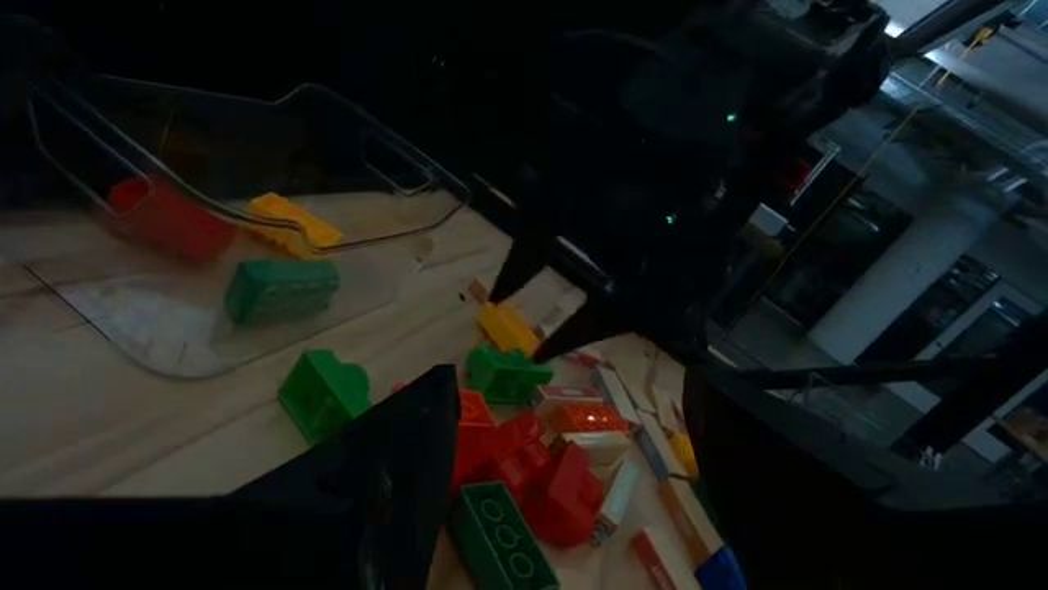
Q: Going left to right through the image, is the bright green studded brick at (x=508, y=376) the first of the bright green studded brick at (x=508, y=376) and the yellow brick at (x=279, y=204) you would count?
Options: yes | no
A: no
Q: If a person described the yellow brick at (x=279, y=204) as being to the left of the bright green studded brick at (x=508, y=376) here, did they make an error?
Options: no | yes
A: no
